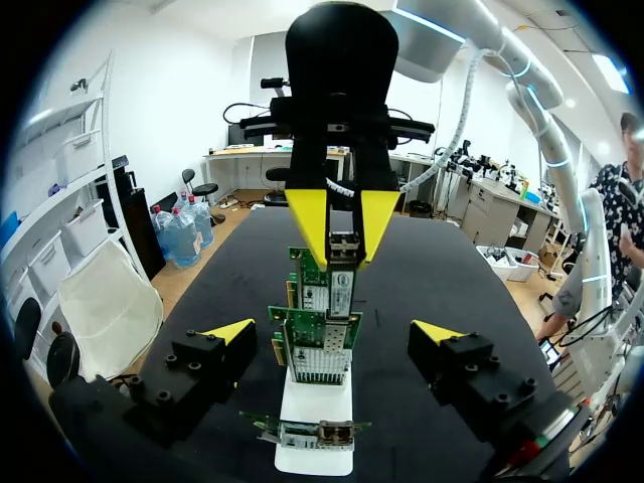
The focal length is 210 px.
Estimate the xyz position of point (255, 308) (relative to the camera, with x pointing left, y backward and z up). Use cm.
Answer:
(12.4, -31.7, -10.1)

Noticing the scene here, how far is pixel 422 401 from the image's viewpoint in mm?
194

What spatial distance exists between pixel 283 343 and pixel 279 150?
2509mm

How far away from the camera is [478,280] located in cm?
39.8

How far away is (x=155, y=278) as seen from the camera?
1.32 metres

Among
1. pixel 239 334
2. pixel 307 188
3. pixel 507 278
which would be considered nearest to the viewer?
pixel 239 334

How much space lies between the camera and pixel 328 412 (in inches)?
7.18

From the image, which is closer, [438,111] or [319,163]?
[319,163]

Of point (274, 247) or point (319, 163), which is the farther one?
point (274, 247)

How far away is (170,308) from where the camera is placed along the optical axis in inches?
44.21

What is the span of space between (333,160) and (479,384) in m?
2.36

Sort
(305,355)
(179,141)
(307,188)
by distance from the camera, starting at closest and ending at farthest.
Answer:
(307,188), (305,355), (179,141)

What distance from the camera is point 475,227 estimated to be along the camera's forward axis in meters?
1.68

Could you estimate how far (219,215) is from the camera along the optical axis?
2240 millimetres

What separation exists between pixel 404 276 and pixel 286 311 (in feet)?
1.04

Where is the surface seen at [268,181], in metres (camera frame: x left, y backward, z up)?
(0.971, -3.033, 0.985)

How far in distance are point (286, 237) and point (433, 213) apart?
2478mm

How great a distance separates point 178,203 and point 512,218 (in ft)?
10.50

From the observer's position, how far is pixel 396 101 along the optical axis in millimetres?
2277

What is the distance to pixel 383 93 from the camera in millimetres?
127

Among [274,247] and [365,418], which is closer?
[365,418]

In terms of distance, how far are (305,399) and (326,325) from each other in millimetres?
136

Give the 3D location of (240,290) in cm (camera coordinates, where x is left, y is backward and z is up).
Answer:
(16.1, -34.7, -7.9)
